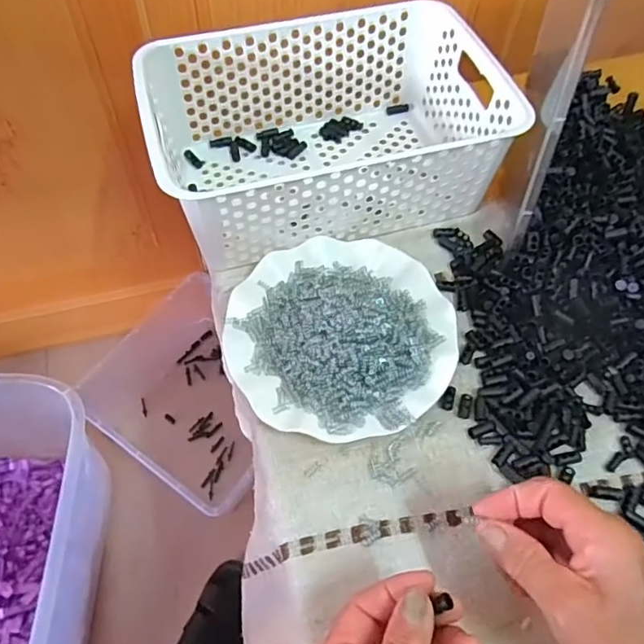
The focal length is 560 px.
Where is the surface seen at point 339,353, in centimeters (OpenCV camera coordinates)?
(1.3, 2.4, 41.9)

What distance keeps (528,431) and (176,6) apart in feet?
1.756

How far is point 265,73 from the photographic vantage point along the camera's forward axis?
0.549 meters

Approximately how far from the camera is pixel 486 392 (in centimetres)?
44.4

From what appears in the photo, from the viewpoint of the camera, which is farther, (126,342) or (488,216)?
(126,342)

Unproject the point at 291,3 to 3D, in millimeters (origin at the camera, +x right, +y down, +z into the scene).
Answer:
(-34, -344, 597)

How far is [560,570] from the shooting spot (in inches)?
11.71

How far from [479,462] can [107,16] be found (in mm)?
554

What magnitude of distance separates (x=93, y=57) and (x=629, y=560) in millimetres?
646

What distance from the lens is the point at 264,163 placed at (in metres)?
0.576

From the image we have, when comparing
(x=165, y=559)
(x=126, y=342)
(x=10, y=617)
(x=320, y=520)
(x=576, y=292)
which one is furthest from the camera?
(x=126, y=342)

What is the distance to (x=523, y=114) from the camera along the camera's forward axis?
1.512 ft

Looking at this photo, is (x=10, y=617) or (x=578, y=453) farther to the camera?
(x=10, y=617)

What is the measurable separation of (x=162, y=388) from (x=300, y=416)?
0.609m

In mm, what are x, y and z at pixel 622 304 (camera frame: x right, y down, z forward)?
(246, -14, 461)

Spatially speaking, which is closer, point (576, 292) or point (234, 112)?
point (576, 292)

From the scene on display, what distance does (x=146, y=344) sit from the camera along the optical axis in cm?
94.4

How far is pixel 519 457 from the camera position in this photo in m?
0.417

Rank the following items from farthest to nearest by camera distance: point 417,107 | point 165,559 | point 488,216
point 165,559 > point 417,107 > point 488,216

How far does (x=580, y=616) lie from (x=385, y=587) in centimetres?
10.0

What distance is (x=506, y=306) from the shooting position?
467 millimetres

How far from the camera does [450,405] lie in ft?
1.438

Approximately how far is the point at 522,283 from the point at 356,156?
8.89 inches
